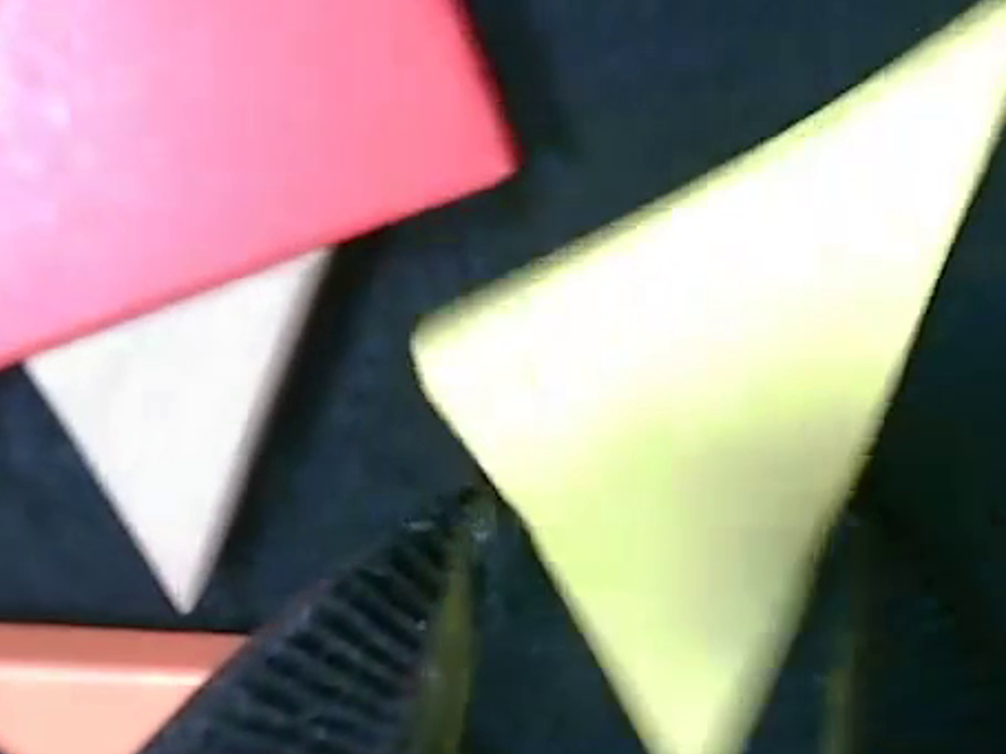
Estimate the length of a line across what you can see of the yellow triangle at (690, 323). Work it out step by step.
Physical size: about 4.1 cm
Edges: (545, 262), (885, 405)
Apparent size = sqrt((885 - 545)^2 + (405 - 262)^2) = 369 px
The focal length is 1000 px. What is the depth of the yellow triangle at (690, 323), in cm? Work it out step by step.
Depth = focal length * physical size / apparent size = 1000 * 4.1 / 369 = 11.1 cm
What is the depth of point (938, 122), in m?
0.099
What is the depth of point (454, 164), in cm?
9.5
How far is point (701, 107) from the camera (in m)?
0.100
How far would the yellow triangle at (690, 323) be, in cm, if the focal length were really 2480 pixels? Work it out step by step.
Depth = focal length * physical size / apparent size = 2480 * 4.1 / 369 = 27.6 cm
